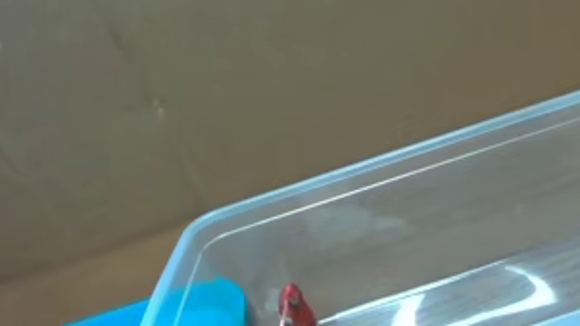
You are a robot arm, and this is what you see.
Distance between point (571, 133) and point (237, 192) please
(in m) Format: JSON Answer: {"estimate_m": 0.37}
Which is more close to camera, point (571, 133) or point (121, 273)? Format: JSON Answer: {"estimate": "point (571, 133)"}
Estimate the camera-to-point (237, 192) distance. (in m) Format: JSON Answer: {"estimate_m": 0.66}
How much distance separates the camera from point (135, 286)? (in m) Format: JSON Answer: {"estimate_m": 0.59}
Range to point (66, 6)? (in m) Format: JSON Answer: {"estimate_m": 0.58}
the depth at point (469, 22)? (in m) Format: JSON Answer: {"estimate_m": 0.58}
